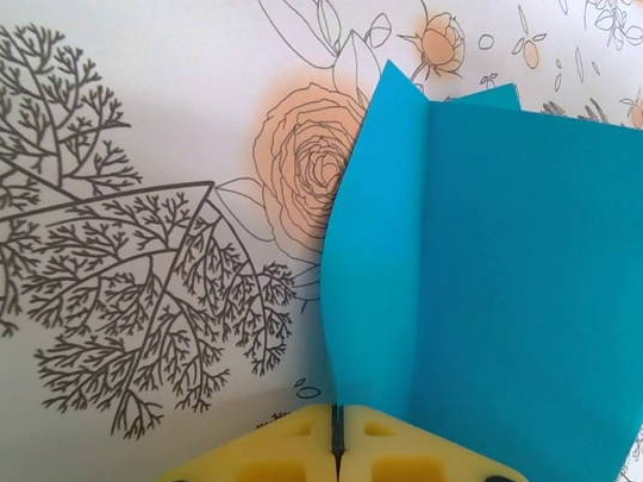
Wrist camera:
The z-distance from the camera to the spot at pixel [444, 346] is 0.108 m.
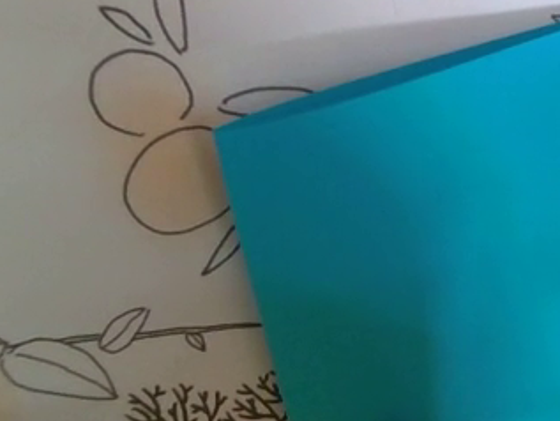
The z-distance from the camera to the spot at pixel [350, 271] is 0.083 m.
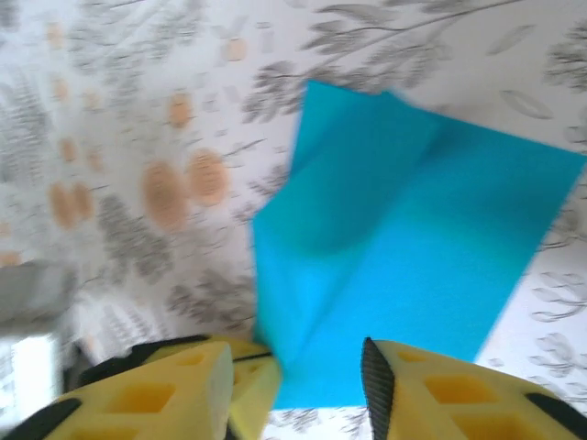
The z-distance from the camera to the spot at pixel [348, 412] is 0.168 m.
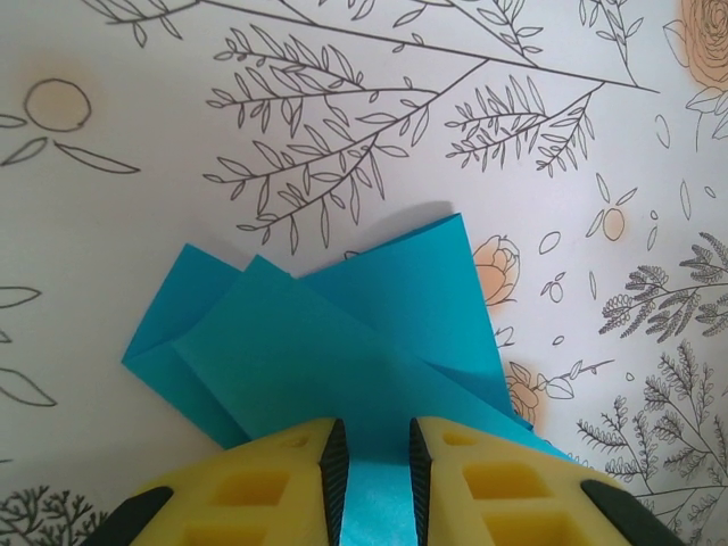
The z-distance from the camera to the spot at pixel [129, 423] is 0.077 m.
